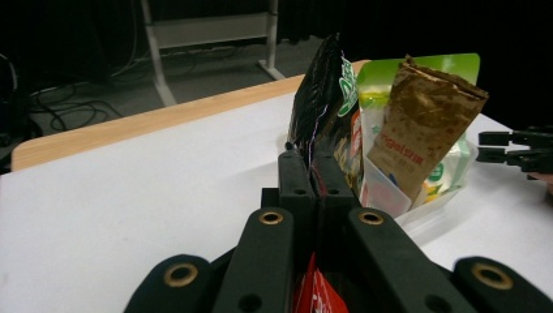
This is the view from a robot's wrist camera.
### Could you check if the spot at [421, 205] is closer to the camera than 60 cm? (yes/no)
yes

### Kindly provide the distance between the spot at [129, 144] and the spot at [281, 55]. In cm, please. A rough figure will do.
roughly 191 cm

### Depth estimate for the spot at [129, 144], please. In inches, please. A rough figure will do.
That's 17 in.

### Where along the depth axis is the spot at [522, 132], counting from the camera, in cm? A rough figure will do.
The camera is 43 cm from the spot at [522, 132].

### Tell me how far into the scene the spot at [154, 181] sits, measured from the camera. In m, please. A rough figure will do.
0.39 m, roughly.

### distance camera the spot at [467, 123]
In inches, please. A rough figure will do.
Roughly 10 in.

